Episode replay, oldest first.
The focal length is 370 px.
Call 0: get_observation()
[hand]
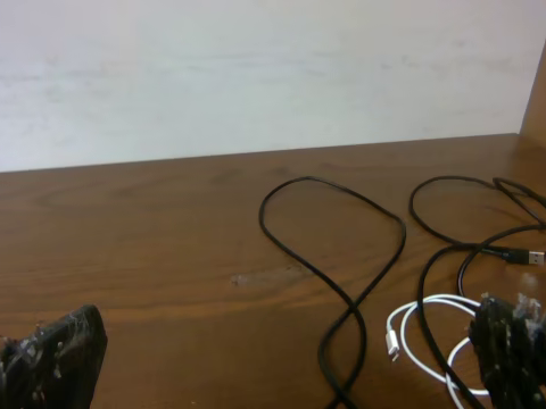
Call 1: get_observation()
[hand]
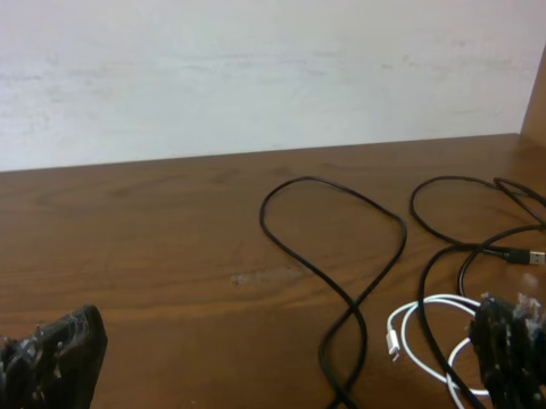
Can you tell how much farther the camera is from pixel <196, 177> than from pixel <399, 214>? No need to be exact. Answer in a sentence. My estimate is 10 cm.
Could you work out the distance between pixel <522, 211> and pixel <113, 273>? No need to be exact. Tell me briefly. Approximately 48 cm.
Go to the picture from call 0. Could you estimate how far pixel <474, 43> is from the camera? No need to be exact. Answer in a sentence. It's roughly 59 cm from the lens.
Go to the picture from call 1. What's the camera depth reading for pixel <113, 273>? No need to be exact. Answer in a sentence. The depth is 37 cm.
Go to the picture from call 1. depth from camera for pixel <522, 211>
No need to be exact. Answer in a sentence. It's 45 cm away.
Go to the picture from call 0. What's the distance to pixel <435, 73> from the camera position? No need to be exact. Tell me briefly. Looks like 61 cm.
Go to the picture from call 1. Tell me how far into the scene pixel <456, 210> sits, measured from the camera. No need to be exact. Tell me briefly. Around 46 cm.
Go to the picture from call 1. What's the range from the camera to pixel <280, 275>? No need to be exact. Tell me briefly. About 37 cm.
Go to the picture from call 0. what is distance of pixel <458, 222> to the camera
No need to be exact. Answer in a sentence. Pixel <458, 222> sits about 44 cm away.
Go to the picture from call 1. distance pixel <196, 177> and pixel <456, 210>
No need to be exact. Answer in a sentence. My estimate is 36 cm.
